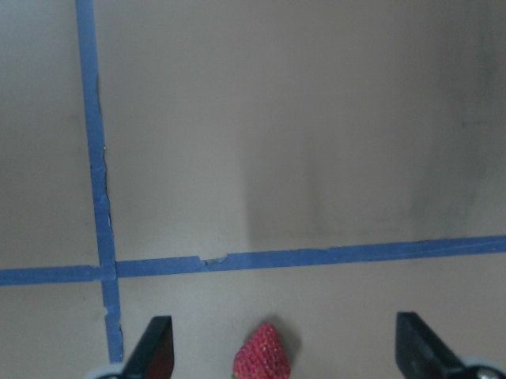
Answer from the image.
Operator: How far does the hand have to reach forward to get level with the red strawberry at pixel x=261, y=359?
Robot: 0.029 meters.
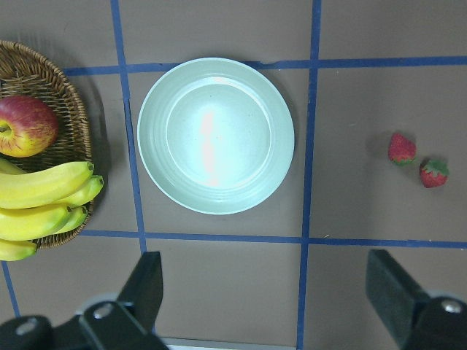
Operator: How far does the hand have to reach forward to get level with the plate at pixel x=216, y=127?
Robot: 0.291 meters.
